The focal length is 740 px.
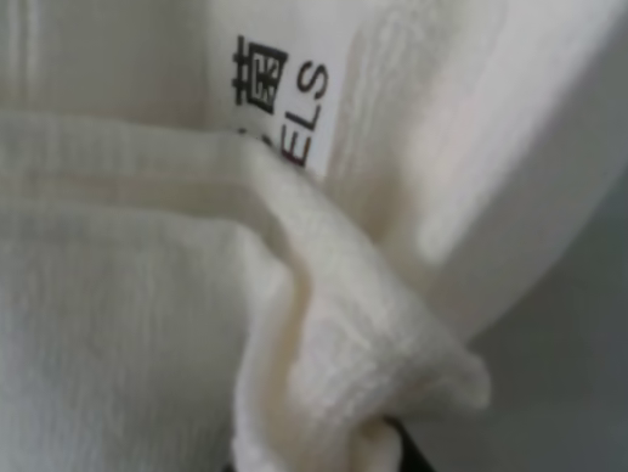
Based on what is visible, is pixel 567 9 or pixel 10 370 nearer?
pixel 567 9

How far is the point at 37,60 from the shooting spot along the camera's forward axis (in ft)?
0.361

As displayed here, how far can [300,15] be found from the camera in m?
0.104

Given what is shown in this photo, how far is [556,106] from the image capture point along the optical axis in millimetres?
97

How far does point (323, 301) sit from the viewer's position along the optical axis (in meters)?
0.106

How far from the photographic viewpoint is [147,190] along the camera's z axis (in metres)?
0.113

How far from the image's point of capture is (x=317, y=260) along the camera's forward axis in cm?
10.7

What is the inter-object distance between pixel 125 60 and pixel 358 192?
0.040m

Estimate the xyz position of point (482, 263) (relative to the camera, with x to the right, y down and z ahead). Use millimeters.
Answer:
(24, 4, 107)

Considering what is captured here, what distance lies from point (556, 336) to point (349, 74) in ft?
0.200

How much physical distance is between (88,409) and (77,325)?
0.014 m

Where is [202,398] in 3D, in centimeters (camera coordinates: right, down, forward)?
(-1.8, 2.6, 12.0)

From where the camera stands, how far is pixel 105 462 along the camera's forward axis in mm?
124

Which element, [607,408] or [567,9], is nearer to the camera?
[567,9]

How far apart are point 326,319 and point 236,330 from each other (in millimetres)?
19

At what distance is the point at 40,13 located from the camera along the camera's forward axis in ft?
0.354

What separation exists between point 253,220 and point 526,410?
63 mm

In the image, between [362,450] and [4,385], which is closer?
[362,450]

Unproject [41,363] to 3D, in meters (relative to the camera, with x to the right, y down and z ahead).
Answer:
(-0.044, 0.021, 0.120)

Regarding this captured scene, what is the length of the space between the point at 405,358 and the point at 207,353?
0.034 metres

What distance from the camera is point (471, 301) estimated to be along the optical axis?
0.110 m
